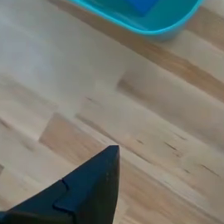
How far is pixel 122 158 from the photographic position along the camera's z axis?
0.931 feet

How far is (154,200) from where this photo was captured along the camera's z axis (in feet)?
0.906

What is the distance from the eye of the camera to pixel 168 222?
273 mm

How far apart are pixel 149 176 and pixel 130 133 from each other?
4.9 cm

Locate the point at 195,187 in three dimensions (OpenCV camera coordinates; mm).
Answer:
(85, 77, 266)

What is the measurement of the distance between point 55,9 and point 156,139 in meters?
0.177

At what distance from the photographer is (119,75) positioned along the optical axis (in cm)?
28.4

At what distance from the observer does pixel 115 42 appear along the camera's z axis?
0.285 meters

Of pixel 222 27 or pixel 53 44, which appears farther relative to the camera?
pixel 53 44

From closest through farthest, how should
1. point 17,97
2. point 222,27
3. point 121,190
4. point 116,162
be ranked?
point 116,162
point 222,27
point 121,190
point 17,97

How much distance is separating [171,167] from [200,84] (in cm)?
9.0

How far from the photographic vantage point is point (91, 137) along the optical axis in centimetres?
29.1

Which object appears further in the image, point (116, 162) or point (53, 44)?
point (53, 44)

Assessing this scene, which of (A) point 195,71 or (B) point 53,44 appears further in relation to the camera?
(B) point 53,44

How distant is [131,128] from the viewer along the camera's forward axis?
0.923 ft

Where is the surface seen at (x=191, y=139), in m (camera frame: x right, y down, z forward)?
(0.081, 0.028, 0.267)

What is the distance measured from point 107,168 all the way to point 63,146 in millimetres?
219

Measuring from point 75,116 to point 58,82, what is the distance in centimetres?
4.1

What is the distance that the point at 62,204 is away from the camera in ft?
0.211

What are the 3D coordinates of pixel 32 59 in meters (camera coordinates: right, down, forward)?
(-0.084, -0.057, 0.306)

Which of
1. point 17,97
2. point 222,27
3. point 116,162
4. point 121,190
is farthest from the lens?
point 17,97

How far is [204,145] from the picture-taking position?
264 mm

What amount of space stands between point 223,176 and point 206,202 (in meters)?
0.032
